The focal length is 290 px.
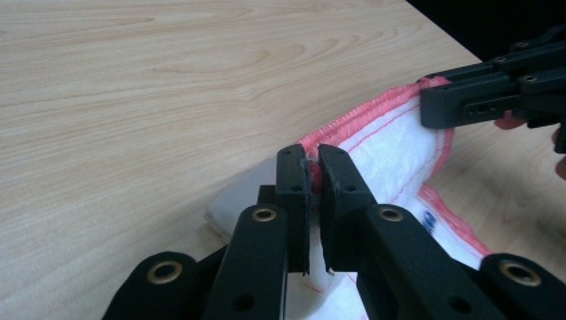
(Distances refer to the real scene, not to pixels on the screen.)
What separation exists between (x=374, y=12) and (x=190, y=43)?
10.52 inches

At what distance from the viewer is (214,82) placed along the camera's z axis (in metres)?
0.211

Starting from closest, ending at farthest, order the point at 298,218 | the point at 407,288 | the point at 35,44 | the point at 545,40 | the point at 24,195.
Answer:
the point at 407,288 < the point at 298,218 < the point at 24,195 < the point at 545,40 < the point at 35,44

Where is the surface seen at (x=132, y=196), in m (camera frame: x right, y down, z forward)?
(-0.076, 0.018, 0.145)

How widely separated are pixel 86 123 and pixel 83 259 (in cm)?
7.7

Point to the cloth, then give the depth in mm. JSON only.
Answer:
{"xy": [393, 146], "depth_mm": 141}

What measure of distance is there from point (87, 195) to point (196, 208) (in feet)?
0.169

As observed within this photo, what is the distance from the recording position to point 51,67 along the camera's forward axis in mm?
175

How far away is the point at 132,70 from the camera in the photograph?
0.194 meters

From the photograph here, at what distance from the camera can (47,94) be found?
16.4cm

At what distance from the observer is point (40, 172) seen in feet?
0.453

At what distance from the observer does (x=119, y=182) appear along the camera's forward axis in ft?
0.482

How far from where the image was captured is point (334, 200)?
77 millimetres

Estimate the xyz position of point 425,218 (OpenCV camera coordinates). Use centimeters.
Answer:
(9.4, 3.8, 19.0)

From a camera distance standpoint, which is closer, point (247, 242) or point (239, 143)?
point (247, 242)

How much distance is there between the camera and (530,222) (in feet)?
0.751

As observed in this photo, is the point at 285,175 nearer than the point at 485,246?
Yes

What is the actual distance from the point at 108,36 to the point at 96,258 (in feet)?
0.523
